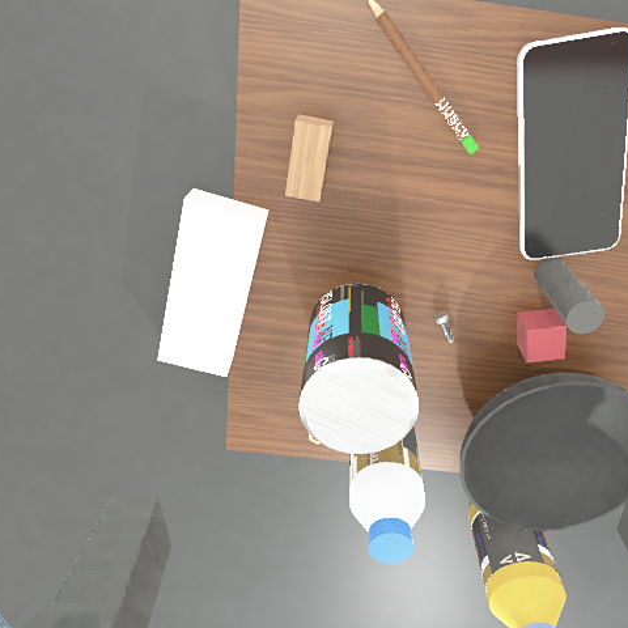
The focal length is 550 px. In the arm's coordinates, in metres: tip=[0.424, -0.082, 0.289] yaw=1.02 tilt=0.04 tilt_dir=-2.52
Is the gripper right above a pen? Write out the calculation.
Pen: pixel (423, 76)
Spot straight below the gripper: (363, 155)
Error right in the picture ≈ 0.037 m
Error up in the picture ≈ 0.049 m
Picture right, in the arm's axes = (cos(yaw), sin(yaw)) = (cos(1.02), sin(1.02)) = (0.523, 0.852)
Picture up, in the arm's axes = (-sin(yaw), cos(yaw)) = (-0.852, 0.523)
Move = error right * picture right + error up * picture up = 0.037 * (0.523, 0.852) + 0.049 * (-0.852, 0.523) = (-0.022, 0.057) m
Goal = tip + move = (0.424, -0.082) + (-0.022, 0.057) = (0.402, -0.025) m
Length of the move = sqrt((-0.022)^2 + 0.057^2) = 0.061 m
Lined up (within 0.02 m)? 0.061 >= 0.02, so no
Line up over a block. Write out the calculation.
Block: pixel (308, 157)
Spot straight below the gripper: (363, 155)
Error right in the picture ≈ -0.035 m
Error up in the picture ≈ 0.004 m
Picture right, in the arm's axes = (cos(yaw), sin(yaw)) = (cos(1.02), sin(1.02)) = (0.523, 0.852)
Picture up, in the arm's axes = (-sin(yaw), cos(yaw)) = (-0.852, 0.523)
Move = error right * picture right + error up * picture up = -0.035 * (0.523, 0.852) + 0.004 * (-0.852, 0.523) = (-0.022, -0.028) m
Goal = tip + move = (0.424, -0.082) + (-0.022, -0.028) = (0.402, -0.110) m
Length of the move = sqrt((-0.022)^2 + (-0.028)^2) = 0.036 m
Lined up already (within 0.02 m)? 0.036 >= 0.02, so no
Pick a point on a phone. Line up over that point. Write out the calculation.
Phone: pixel (573, 141)
Spot straight below the gripper: (363, 155)
Error right in the picture ≈ 0.137 m
Error up in the picture ≈ 0.009 m
Picture right, in the arm's axes = (cos(yaw), sin(yaw)) = (cos(1.02), sin(1.02)) = (0.523, 0.852)
Picture up, in the arm's axes = (-sin(yaw), cos(yaw)) = (-0.852, 0.523)
Move = error right * picture right + error up * picture up = 0.137 * (0.523, 0.852) + 0.009 * (-0.852, 0.523) = (0.064, 0.121) m
Goal = tip + move = (0.424, -0.082) + (0.064, 0.121) = (0.488, 0.039) m
Length of the move = sqrt(0.064^2 + 0.121^2) = 0.137 m
Lined up already (within 0.02 m)? 0.137 >= 0.02, so no
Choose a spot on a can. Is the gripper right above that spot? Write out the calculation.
Can: pixel (357, 372)
Spot straight below the gripper: (363, 155)
Error right in the picture ≈ -0.007 m
Error up in the picture ≈ -0.100 m
Picture right, in the arm's axes = (cos(yaw), sin(yaw)) = (cos(1.02), sin(1.02)) = (0.523, 0.852)
Picture up, in the arm's axes = (-sin(yaw), cos(yaw)) = (-0.852, 0.523)
Move = error right * picture right + error up * picture up = -0.007 * (0.523, 0.852) + (-0.100) * (-0.852, 0.523) = (0.082, -0.058) m
Goal = tip + move = (0.424, -0.082) + (0.082, -0.058) = (0.506, -0.140) m
Length of the move = sqrt(0.082^2 + (-0.058)^2) = 0.100 m
Lined up (within 0.02 m)? 0.100 >= 0.02, so no
